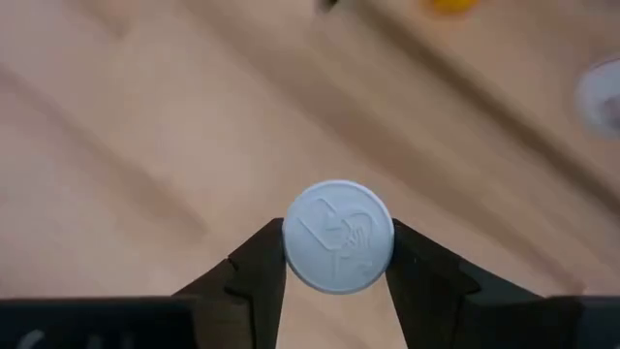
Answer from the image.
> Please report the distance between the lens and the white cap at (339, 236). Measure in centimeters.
8.9 cm
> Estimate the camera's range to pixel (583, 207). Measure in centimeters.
24.1 cm
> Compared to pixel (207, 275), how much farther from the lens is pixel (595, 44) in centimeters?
13.0 cm
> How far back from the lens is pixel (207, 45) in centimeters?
23.5 cm
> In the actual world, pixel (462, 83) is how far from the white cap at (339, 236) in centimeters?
20.5 cm
